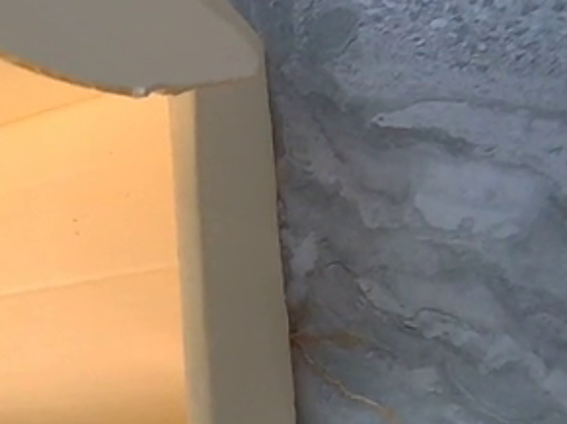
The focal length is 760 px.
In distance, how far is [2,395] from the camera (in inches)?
7.64

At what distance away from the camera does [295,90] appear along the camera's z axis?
0.590 feet

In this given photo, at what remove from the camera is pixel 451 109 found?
16.6 centimetres

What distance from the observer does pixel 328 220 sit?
171mm

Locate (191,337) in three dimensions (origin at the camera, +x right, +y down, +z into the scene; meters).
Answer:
(-0.016, 0.022, 0.130)

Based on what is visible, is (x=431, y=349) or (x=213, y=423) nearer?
(x=213, y=423)

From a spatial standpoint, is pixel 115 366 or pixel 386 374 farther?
pixel 115 366

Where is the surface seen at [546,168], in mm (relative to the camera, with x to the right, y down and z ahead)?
(50, -8, 157)

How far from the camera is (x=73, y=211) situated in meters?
0.20

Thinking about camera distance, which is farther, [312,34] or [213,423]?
[312,34]

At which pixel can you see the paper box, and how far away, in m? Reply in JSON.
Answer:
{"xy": [18, 296], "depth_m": 0.198}

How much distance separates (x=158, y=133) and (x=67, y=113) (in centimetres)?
3.0

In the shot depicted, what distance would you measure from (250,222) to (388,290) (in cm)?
3.3

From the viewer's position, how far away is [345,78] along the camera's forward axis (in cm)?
17.6

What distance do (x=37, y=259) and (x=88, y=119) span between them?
0.131 ft

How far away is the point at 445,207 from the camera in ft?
0.53

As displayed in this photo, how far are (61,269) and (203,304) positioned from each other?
0.251ft

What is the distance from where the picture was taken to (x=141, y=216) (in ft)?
0.61
